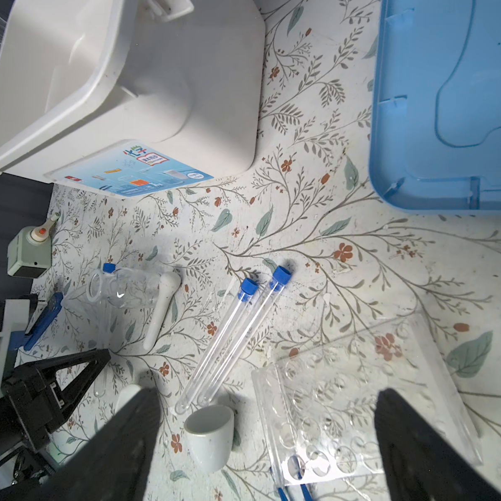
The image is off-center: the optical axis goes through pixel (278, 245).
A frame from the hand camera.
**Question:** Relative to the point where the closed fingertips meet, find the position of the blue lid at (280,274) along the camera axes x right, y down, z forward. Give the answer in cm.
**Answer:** (1.3, -2.5, 16.2)

